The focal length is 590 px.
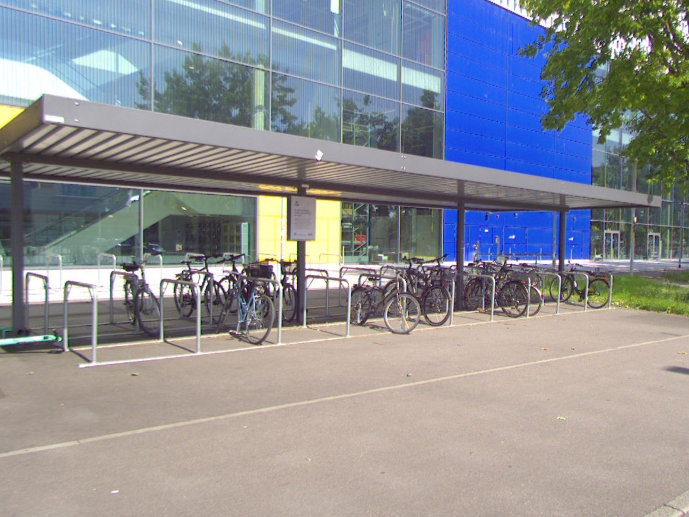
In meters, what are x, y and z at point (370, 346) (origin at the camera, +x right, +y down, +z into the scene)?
(0.36, 1.16, 8.00)

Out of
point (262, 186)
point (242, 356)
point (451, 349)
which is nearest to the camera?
point (242, 356)

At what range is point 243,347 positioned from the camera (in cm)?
777

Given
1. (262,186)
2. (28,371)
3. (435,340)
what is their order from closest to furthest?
1. (28,371)
2. (435,340)
3. (262,186)

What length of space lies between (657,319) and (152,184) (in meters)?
10.5

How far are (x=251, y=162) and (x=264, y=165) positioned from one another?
235 millimetres

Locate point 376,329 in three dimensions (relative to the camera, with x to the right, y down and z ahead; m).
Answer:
(0.53, 1.11, 9.52)

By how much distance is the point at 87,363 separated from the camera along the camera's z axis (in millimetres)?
6511

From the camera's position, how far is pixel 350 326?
8.83 m

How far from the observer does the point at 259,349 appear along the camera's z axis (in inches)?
300

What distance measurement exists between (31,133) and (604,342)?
8.16 metres

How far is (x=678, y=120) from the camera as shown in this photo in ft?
51.9

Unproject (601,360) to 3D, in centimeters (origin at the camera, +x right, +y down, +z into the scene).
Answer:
(338, 129, 758)

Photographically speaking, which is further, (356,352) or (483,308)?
(483,308)

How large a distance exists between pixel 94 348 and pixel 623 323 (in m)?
9.31

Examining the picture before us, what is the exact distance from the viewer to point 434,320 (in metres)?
10.8

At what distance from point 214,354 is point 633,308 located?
35.7 feet

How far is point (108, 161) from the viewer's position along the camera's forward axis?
8.02 meters

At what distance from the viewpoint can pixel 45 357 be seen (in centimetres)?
691

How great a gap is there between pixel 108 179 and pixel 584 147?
3888 cm

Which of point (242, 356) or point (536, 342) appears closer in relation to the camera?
point (242, 356)

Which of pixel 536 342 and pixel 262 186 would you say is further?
pixel 262 186

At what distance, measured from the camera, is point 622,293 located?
15.8 meters
